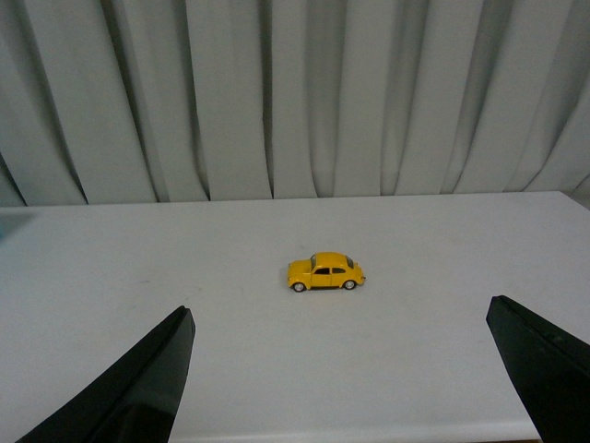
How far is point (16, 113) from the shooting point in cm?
59.9

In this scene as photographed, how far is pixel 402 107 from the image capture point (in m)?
0.625

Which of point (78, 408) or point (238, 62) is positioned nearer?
point (78, 408)

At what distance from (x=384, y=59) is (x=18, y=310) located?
63.3 centimetres

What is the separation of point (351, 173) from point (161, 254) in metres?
0.362

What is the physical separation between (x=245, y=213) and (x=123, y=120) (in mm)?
271

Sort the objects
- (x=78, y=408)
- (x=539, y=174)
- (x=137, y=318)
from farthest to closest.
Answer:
(x=539, y=174) > (x=137, y=318) > (x=78, y=408)

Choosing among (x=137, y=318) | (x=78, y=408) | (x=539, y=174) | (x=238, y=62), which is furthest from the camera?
(x=539, y=174)

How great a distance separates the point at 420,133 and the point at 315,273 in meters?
0.336

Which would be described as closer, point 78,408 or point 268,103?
point 78,408

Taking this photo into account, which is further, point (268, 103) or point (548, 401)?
point (268, 103)

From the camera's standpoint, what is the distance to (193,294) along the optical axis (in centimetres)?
50.5

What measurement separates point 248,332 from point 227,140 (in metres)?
0.341

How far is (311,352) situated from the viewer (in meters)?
0.416

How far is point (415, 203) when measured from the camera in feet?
2.525

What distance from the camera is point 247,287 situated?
1.697ft

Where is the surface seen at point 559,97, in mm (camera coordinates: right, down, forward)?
(454, -221, 625)

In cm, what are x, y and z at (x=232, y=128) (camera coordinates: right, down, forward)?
(-10.6, -16.5, 62.3)

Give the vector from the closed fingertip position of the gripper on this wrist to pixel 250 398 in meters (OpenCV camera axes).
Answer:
(-0.053, 0.150, 0.266)

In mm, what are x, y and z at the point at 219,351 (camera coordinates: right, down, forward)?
(-86, 143, 419)

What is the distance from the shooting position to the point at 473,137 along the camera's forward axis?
653 mm

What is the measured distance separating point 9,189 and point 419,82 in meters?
0.769

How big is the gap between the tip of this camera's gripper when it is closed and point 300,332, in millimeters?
356

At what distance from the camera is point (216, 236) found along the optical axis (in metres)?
0.662

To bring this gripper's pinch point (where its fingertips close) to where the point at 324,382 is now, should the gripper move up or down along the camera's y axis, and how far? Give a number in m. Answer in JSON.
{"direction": "down", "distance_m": 0.140}

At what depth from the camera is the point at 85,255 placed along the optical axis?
0.615 m

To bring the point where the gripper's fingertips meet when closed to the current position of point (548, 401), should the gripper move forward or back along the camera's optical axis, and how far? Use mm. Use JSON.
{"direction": "back", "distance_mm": 21}
